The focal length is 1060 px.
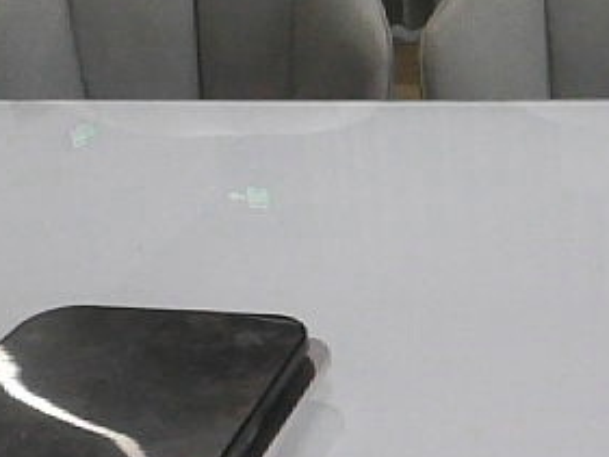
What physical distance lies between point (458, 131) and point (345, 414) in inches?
15.67

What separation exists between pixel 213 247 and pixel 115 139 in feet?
0.86

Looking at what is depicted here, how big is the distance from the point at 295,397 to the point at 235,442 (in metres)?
0.05

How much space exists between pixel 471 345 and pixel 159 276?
0.21 metres

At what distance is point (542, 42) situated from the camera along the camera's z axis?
111.5 cm

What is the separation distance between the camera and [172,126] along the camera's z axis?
909 millimetres

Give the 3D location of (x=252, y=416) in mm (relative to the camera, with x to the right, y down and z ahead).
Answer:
(-20, 72, 408)

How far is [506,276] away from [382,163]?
216mm

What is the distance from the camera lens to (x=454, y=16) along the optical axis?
1087 mm

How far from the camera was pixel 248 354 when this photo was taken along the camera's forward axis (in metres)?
0.45

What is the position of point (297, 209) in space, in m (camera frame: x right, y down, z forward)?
(-0.004, -0.013, 0.707)

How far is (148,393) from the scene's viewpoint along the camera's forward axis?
0.43 meters

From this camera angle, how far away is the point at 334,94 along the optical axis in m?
1.14

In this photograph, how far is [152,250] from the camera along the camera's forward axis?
67.4 cm

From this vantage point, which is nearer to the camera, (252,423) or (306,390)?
(252,423)

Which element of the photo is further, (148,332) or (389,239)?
(389,239)

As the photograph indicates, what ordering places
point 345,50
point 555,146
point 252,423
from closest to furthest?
point 252,423 < point 555,146 < point 345,50

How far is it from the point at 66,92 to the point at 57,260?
0.63m

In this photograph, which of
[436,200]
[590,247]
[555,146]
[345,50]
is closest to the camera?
[590,247]

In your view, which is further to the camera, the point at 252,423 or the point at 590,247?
the point at 590,247

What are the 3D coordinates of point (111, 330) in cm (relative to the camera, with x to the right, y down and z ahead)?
(-8.5, 4.6, 48.8)

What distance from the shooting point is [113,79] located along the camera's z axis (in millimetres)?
1279

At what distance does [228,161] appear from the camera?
2.662ft
